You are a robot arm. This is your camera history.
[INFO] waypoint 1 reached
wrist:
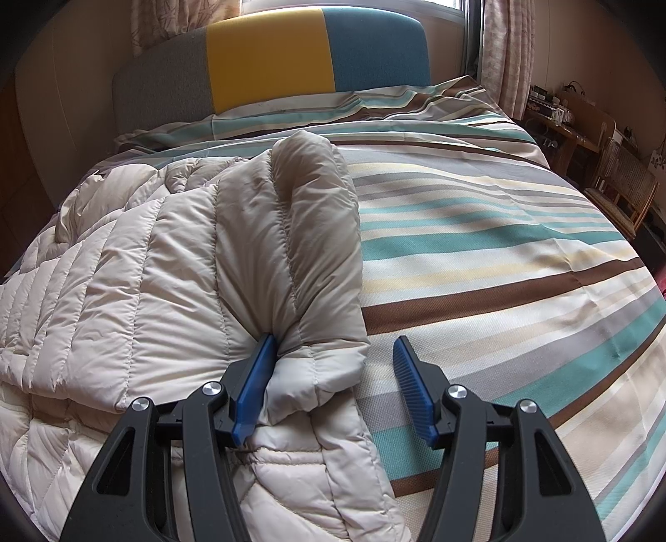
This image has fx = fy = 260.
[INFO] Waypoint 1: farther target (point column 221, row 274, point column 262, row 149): point column 262, row 149
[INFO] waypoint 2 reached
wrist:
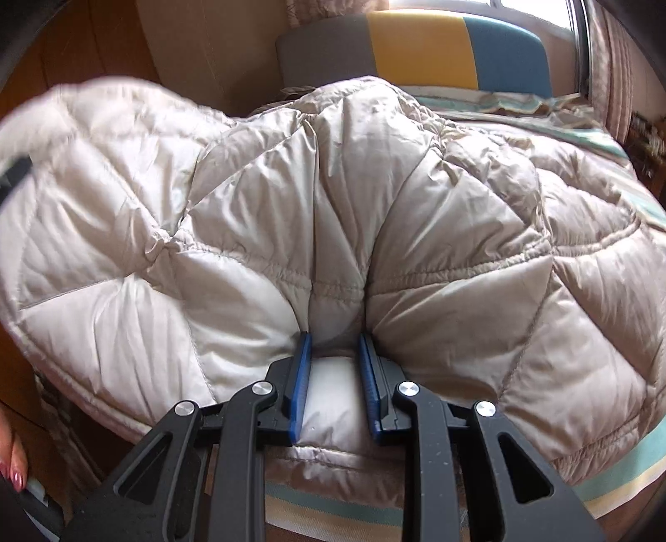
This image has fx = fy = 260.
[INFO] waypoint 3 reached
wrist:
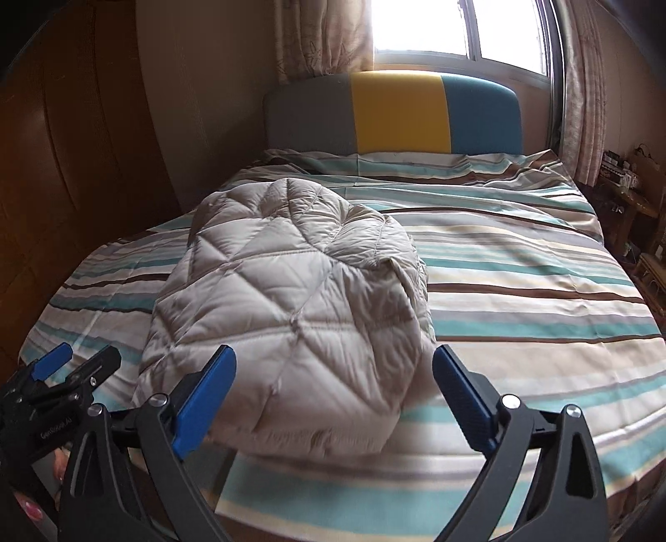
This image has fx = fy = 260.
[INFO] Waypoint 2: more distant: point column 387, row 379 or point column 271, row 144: point column 271, row 144
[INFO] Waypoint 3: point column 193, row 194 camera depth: 157.6 cm
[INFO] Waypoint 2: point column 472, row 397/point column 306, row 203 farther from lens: point column 306, row 203
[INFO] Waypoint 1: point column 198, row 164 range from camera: 19.4 cm
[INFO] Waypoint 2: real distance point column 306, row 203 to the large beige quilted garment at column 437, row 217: 5.8 cm
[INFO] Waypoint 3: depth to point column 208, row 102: 113.4 cm
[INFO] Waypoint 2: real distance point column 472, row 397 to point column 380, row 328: 5.0 cm
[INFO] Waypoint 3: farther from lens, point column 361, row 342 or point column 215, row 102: point column 215, row 102
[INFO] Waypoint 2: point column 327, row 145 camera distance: 11.3 cm
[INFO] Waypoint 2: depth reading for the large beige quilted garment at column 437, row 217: 10.4 cm
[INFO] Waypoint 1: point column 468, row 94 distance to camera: 54.1 cm
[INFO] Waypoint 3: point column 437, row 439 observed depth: 17.8 cm
